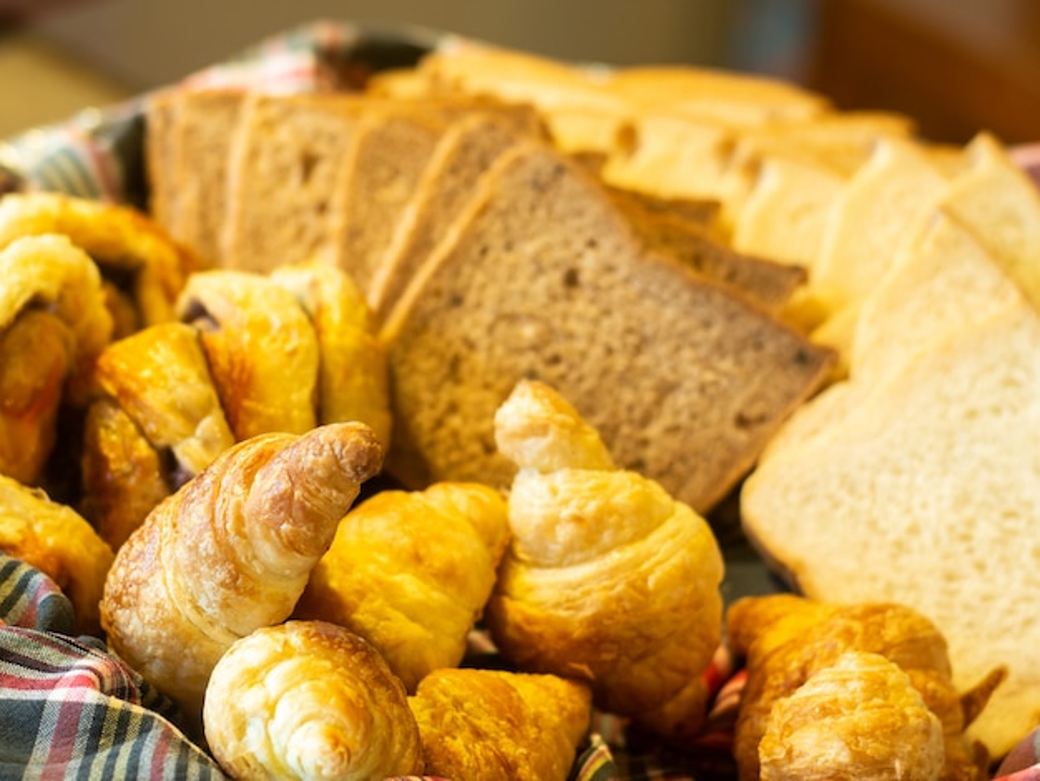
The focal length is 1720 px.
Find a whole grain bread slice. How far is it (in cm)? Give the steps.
Location: (585, 341)
Opposite edges: (406, 294), (804, 397)
Apparent size = sqrt((804 - 406)**2 + (397 - 294)**2) = 411 px
Physical size ~ 11.1 cm
Distance = focal length * physical size / apparent size = 1720 * 11.1 / 411 = 46.5 cm
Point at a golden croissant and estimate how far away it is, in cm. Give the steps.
Location: (600, 567)
Opposite edges: (514, 391), (683, 730)
Apparent size = sqrt((683 - 514)**2 + (730 - 391)**2) = 379 px
Physical size ~ 7.9 cm
Distance = focal length * physical size / apparent size = 1720 * 7.9 / 379 = 35.9 cm
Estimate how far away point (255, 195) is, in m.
0.53
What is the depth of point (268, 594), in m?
0.32
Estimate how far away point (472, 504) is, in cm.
36.1
